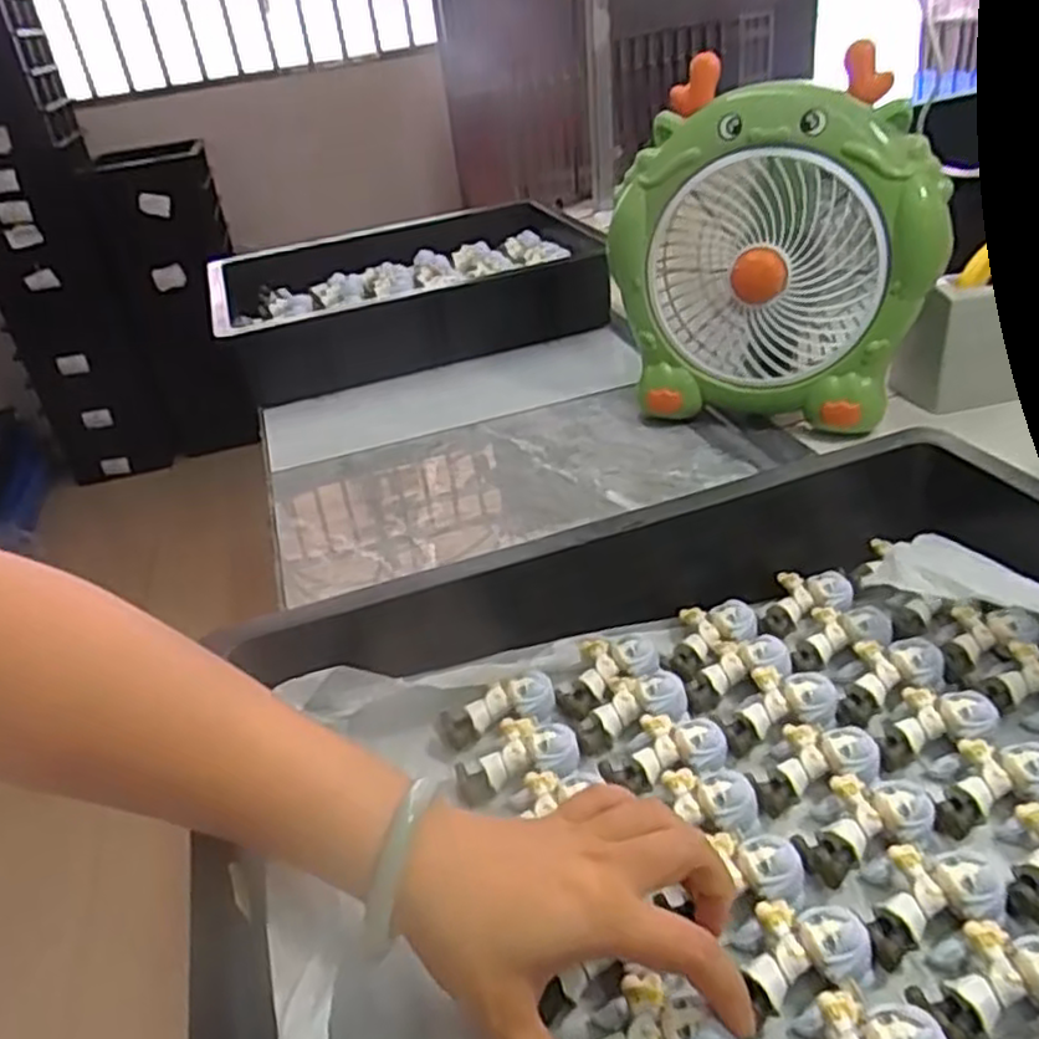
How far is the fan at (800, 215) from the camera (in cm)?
67.1
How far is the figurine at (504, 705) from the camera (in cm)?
44.8
